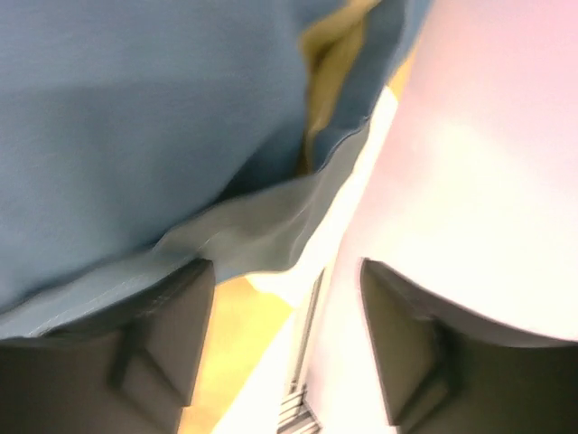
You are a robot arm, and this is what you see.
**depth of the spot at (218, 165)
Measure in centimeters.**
12.6 cm

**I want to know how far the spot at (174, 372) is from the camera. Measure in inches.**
4.4 in

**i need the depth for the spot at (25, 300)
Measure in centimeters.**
12.1 cm

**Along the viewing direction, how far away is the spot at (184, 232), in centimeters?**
13.0 cm

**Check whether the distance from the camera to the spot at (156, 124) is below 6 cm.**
no

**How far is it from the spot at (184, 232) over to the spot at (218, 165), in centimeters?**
2.8 cm

